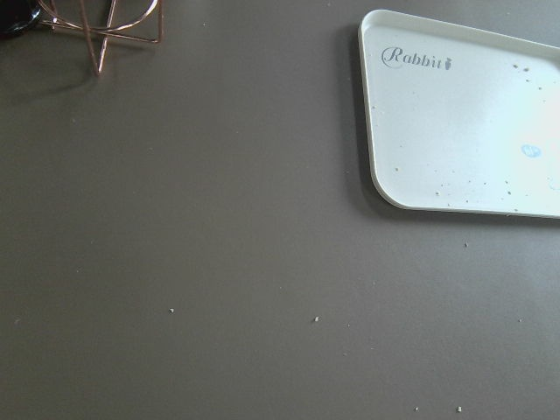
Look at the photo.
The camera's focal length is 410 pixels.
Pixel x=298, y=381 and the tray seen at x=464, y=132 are 301 mm apart.
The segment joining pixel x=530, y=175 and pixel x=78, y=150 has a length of 440 mm.
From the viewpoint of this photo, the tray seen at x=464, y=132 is 426 mm away.
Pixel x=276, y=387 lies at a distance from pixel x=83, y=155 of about 229 mm.
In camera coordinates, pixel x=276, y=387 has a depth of 302 mm.
